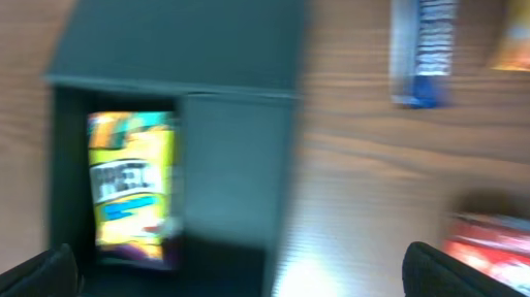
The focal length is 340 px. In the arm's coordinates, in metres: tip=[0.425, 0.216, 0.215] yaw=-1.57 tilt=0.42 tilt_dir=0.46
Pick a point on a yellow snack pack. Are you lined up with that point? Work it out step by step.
Yellow snack pack: at (130, 136)
Going straight down, the gripper lands at: (281, 170)
Error right in the picture ≈ -0.136 m
Error up in the picture ≈ 0.032 m
Picture right, in the arm's axes = (cos(yaw), sin(yaw)) = (cos(-1.57), sin(-1.57)) = (0.001, -1.000)
Picture up, in the arm's axes = (-sin(yaw), cos(yaw)) = (1.000, 0.001)
Move = error right × picture right + error up × picture up = -0.136 × (0.001, -1.000) + 0.032 × (1.000, 0.001) = (0.032, 0.136) m
New position = tip + move = (0.425, 0.216) + (0.032, 0.136) = (0.457, 0.352) m
Distance to move = √(0.032² + 0.136²) = 0.140 m
Lined up (within 0.02 m)? 0.140 ≥ 0.02, so no
